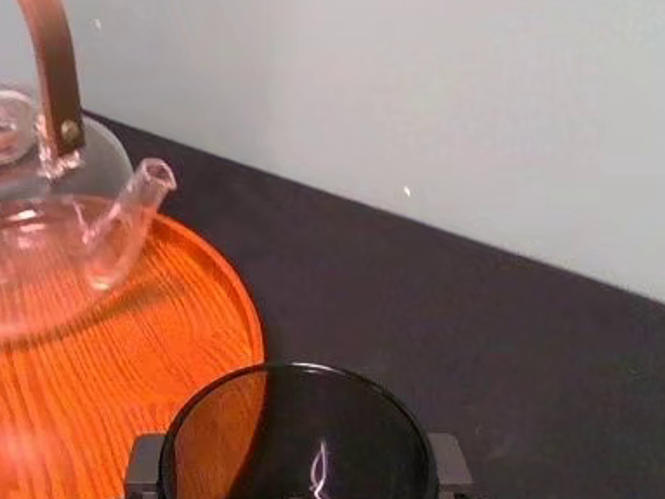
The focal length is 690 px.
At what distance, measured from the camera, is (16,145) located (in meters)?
0.29

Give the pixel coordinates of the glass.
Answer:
[301, 473]

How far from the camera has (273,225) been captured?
0.42 meters

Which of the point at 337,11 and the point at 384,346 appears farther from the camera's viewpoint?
the point at 337,11

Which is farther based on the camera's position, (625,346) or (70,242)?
(625,346)

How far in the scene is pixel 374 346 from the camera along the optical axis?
1.067 ft

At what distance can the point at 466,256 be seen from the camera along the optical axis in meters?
0.40

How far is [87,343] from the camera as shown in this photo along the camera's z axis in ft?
1.01

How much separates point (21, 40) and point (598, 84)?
506 millimetres

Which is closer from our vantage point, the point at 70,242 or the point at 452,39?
the point at 70,242

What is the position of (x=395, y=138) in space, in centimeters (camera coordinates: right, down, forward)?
(3.8, -7.0, 43.5)

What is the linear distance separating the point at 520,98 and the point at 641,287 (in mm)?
122

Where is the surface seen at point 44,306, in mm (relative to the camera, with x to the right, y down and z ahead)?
(-128, 26, 294)

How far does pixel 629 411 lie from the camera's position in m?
0.30

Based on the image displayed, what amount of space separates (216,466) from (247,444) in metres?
0.01

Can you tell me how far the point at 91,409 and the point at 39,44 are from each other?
0.15m

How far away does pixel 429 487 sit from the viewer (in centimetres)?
16.5

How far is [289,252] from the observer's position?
1.298 feet
